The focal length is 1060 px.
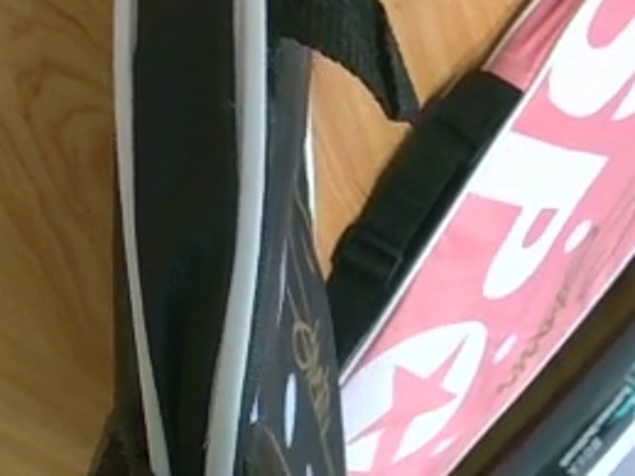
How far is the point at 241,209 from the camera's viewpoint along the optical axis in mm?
119

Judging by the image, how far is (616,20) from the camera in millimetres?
425

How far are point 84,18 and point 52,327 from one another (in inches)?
3.99

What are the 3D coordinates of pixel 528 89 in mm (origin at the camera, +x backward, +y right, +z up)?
(-410, 77, 55)

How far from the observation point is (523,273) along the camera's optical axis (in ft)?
1.63

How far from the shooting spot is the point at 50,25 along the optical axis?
0.830 feet

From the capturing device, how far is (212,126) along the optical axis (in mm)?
121

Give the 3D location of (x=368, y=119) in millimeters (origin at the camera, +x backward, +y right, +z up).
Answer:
(-384, 17, 42)

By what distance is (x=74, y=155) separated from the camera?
284 millimetres

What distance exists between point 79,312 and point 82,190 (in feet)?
0.16

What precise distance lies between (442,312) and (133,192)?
0.34m

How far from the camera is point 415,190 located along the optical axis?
0.41 meters

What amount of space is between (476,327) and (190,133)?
383mm

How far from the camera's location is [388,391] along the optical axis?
1.529 feet

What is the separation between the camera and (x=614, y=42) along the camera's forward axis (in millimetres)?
431

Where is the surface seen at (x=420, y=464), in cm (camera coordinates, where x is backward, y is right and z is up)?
(-55.1, 5.2, -11.8)
